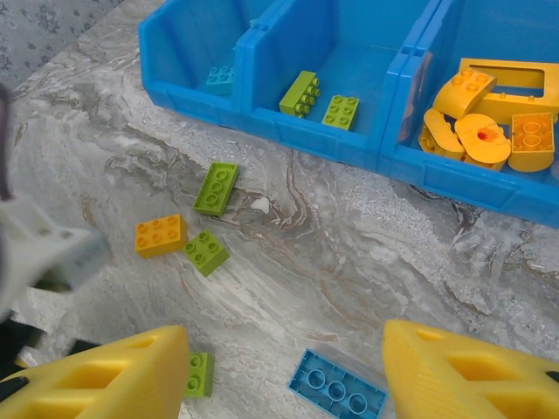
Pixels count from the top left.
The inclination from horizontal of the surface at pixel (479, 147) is 4°.
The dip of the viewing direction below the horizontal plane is 56°.
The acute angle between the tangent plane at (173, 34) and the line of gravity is 3°.
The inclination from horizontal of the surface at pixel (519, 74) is 87°.
